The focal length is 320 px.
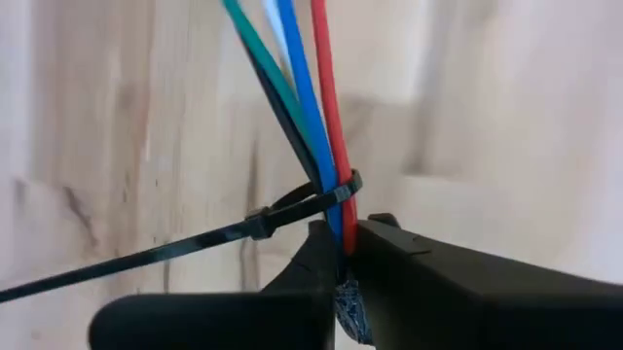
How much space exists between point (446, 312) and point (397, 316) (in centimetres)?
2.0

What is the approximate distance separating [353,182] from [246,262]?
78 mm

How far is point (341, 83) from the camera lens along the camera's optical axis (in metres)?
0.14

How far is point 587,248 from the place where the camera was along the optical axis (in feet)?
0.49

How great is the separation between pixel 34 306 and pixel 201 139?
0.382 feet

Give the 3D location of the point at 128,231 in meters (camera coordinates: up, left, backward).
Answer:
(-0.026, 0.087, -0.147)

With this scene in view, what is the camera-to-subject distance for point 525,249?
5.93 inches

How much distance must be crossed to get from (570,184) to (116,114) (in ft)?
0.69

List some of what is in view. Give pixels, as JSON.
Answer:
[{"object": "cables", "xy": [311, 97]}, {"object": "black zip tie", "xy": [292, 206]}]

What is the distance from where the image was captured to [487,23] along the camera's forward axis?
137mm

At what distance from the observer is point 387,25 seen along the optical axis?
0.14m

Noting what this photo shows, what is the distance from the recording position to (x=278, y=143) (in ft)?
0.47

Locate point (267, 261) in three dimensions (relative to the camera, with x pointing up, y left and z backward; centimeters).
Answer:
(-4.1, 2.2, -15.0)

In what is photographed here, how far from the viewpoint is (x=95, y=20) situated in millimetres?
134

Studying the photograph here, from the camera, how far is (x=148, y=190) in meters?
0.14
